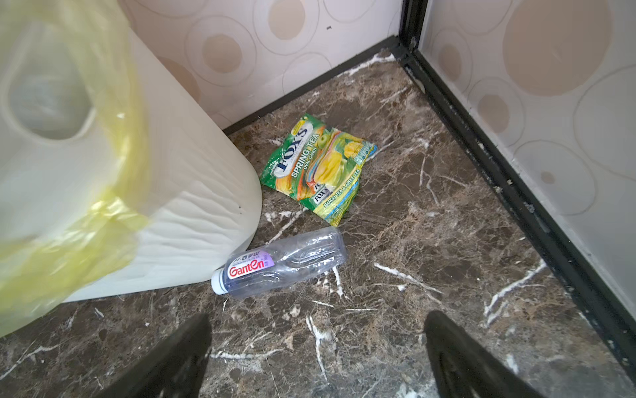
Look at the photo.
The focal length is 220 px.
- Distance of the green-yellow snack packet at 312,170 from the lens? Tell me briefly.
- Around 33.0 cm.
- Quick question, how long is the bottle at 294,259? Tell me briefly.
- Probably 18.4 cm.
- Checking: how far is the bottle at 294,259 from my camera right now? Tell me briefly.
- About 27.0 cm.
